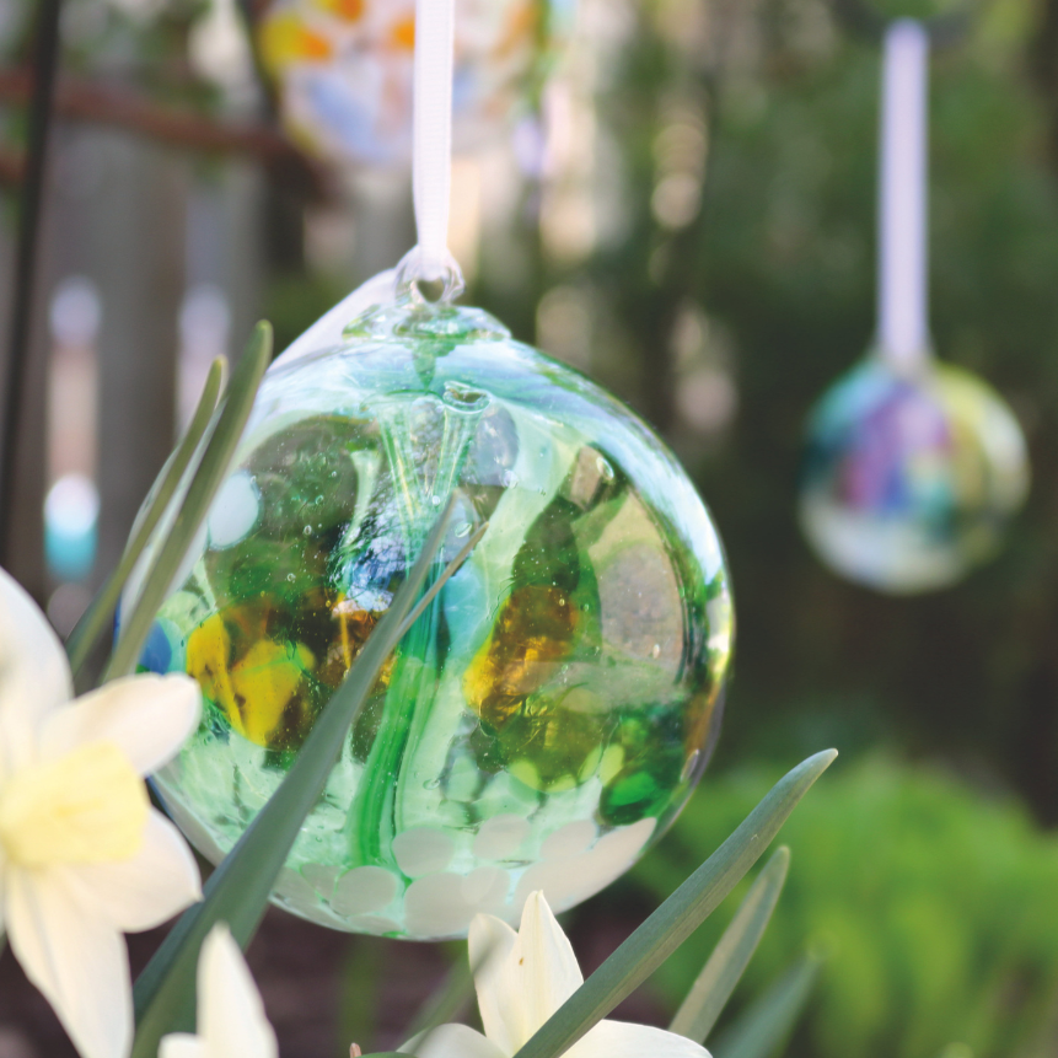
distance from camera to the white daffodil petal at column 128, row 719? 419 millimetres
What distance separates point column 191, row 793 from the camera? 517 millimetres
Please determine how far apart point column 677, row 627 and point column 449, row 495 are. 65 millimetres
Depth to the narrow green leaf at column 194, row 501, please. 475 millimetres
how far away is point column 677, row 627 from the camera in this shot 524 millimetres
